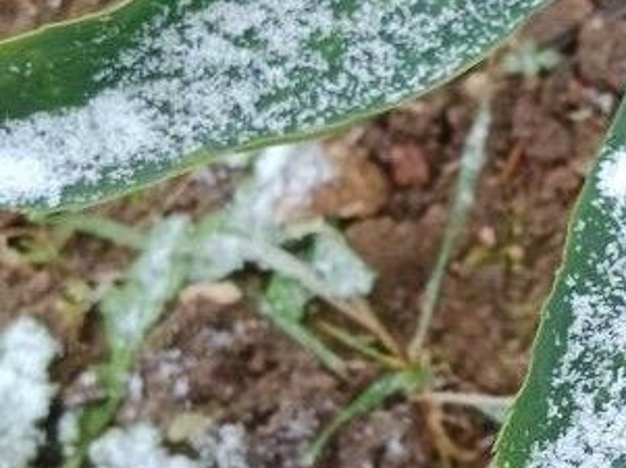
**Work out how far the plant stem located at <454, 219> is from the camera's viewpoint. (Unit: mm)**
The distance from the camera to the plant stem located at <454, 219> is 392 millimetres.

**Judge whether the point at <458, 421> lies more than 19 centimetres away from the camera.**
Yep.

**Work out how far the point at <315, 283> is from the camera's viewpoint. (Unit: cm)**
From the viewpoint of this photo, the point at <315, 283> is 39.0 centimetres away.

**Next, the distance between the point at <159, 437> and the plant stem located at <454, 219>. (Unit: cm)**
The distance separating the point at <159, 437> and the plant stem located at <454, 219> is roughly 6.3 centimetres.

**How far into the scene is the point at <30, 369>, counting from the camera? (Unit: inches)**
Seen from the camera, the point at <30, 369> lies at a depth of 15.5 inches.

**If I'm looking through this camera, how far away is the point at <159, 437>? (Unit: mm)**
Measured from the camera, the point at <159, 437> is 388 millimetres away.

